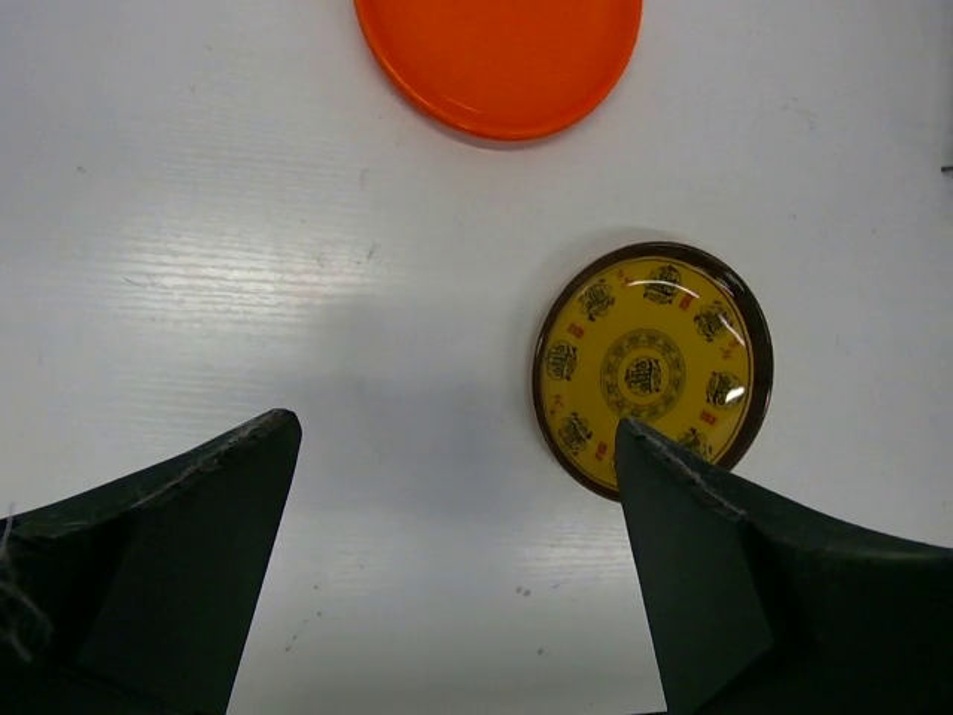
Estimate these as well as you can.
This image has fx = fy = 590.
1. Direction check: does moving the orange plate at (511, 70) to the dark brown gold-patterned plate at (657, 338) mean going left or right in the image?
Right.
2. Picture-wise, does getting the dark brown gold-patterned plate at (657, 338) to the orange plate at (511, 70) require moving it down or up?
Up.
